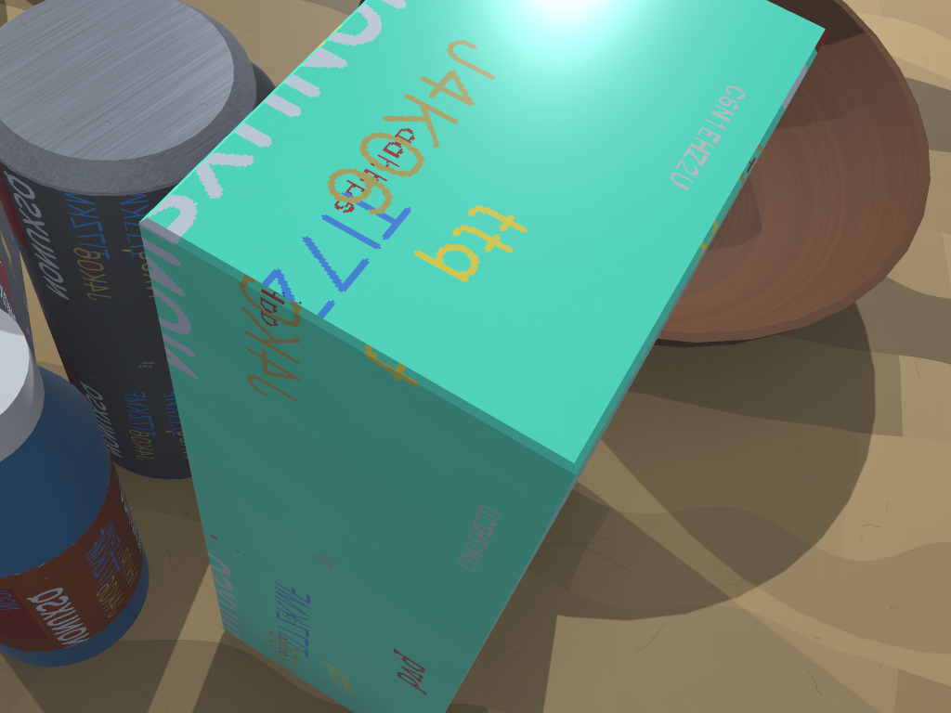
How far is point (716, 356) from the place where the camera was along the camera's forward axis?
0.346m

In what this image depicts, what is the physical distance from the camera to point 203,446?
176mm

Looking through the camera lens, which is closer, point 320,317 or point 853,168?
point 320,317

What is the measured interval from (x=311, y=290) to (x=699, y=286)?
0.247 metres

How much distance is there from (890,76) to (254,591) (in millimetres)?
277

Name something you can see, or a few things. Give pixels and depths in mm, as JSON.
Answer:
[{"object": "can", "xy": [97, 173], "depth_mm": 184}]

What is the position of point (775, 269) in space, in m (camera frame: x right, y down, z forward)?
(0.102, -0.029, 0.350)

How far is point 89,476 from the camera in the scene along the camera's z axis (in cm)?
20.7

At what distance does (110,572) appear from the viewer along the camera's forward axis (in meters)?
0.240

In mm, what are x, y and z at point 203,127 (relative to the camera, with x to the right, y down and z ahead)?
(-50, -42, 191)

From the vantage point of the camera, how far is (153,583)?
0.919 feet

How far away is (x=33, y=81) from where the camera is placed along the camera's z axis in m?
0.191

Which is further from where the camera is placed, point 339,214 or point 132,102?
point 132,102

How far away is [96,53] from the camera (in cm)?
19.6

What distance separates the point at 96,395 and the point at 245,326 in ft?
0.452

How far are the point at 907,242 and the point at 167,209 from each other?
25.7 cm

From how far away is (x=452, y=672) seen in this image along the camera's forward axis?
199 mm

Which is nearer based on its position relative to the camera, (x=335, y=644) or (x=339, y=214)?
(x=339, y=214)
